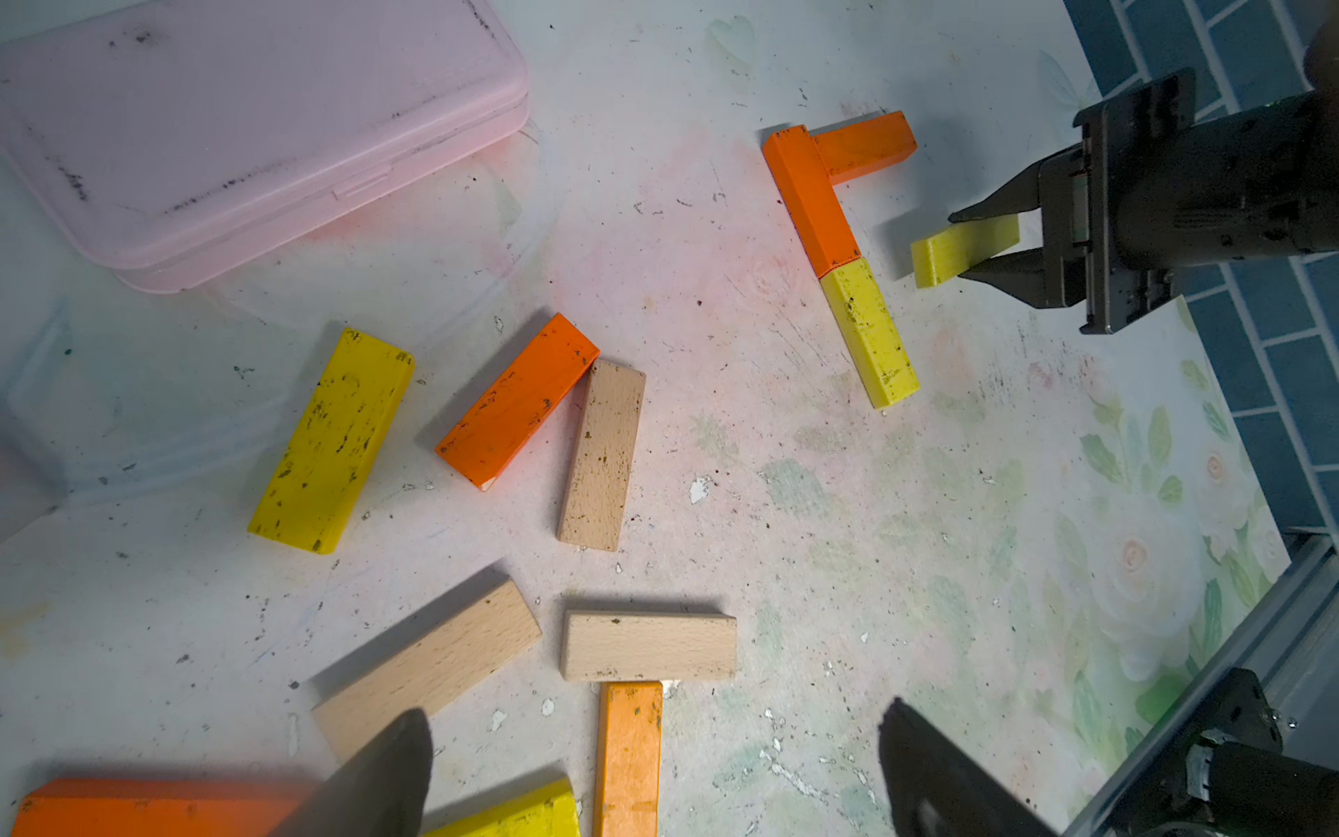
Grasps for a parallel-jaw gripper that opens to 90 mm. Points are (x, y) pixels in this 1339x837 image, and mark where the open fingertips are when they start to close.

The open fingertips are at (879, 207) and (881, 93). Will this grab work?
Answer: No

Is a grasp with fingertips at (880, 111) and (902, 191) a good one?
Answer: No

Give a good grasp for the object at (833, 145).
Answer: [[772, 231], [847, 204]]

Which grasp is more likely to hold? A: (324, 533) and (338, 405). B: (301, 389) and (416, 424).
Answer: B

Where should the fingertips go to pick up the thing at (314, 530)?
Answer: [[278, 419], [404, 464]]

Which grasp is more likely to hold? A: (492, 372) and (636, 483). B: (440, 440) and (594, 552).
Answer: A

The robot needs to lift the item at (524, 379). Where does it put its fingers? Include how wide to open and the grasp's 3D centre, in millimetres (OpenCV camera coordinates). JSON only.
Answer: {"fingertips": [[492, 375], [635, 489]], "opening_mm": 90, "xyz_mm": [-46, -6, 241]}

